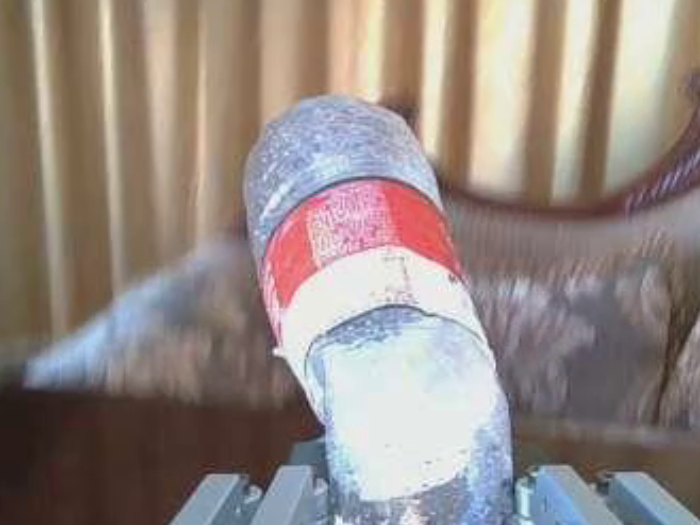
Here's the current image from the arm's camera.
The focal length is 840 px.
Query: What is the distance between the camera and the spot at pixel (605, 3), in m?
Result: ~1.99 meters
Query: does the spot at pixel (169, 432) sit further than 1 meter away from the lens
(Y/N)
Result: N
Query: From the camera's point of view, is the spot at pixel (60, 462) or the spot at pixel (543, 130) farther away?
Result: the spot at pixel (543, 130)
Query: Please compute the straight-line distance between the spot at pixel (481, 260) and the spot at pixel (605, 3). Report lengths in m.
Result: ~0.89 meters
Query: How far do you reckon the spot at pixel (22, 294) is from the spot at pixel (543, 130), in m?
Result: ~1.55 meters
Query: In terms of distance to the camera, which is greater: the spot at pixel (481, 260) or the spot at pixel (22, 294)?
Result: the spot at pixel (22, 294)
Query: From this vantage point, how far off is the spot at pixel (20, 60), in m?
Result: ~2.30 meters
